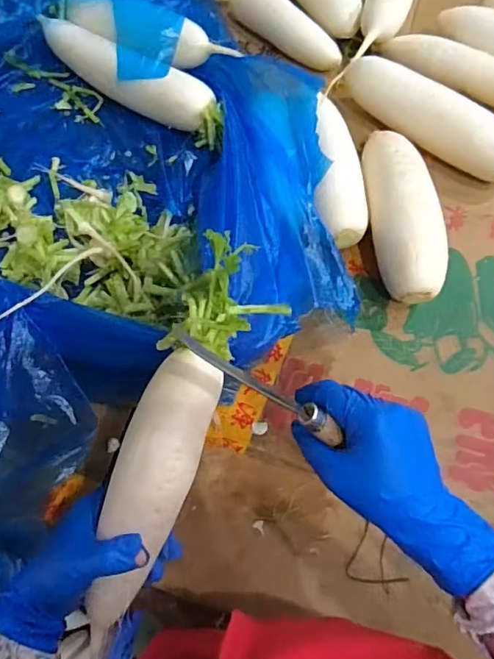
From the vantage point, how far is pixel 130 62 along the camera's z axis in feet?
2.128

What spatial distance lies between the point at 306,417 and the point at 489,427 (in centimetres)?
28.4

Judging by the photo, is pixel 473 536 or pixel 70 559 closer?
pixel 473 536

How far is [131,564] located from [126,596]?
56 mm

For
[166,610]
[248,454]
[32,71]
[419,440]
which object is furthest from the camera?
[32,71]

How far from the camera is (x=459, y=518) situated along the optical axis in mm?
345

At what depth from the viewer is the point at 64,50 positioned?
2.232ft

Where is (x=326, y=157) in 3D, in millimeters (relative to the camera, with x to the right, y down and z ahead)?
(85, -192, 587)

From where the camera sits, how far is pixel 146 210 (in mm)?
643

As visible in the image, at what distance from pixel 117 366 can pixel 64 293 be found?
0.489 feet

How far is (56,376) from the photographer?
51.9 centimetres

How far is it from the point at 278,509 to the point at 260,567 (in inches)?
2.14

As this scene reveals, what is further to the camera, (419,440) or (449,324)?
(449,324)

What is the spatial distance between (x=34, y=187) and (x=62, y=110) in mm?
133

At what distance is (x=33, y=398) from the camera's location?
0.509 m

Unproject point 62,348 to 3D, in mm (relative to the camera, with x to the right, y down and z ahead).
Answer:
(-187, 20, 504)

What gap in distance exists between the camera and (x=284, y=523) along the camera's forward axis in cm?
50.5

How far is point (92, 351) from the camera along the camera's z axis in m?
0.495

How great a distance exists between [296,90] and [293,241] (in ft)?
0.711

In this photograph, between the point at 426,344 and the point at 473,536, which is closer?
the point at 473,536

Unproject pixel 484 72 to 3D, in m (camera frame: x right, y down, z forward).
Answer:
(0.305, -0.335, 0.703)

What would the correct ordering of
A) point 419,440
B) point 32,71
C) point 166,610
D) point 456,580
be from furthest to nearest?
1. point 32,71
2. point 166,610
3. point 419,440
4. point 456,580

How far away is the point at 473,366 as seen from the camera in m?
0.578
